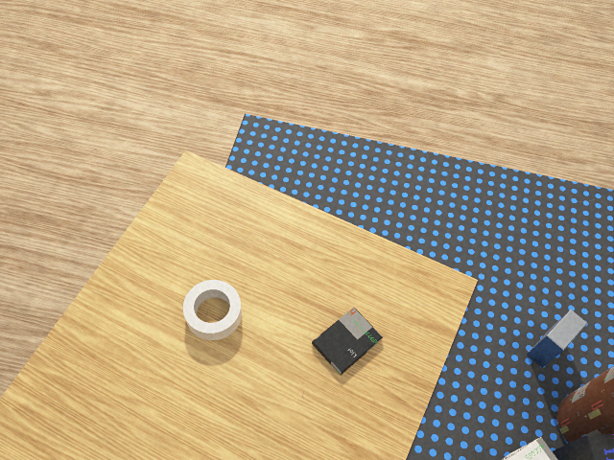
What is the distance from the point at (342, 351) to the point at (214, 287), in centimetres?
~12.7cm
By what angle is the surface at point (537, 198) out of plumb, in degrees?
~90°
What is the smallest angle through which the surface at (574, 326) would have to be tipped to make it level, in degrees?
~0°
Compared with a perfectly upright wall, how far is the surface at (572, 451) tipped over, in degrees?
~0°
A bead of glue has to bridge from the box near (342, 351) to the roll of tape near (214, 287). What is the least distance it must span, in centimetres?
~6.8cm
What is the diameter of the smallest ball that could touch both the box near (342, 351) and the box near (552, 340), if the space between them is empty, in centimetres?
~13.1cm
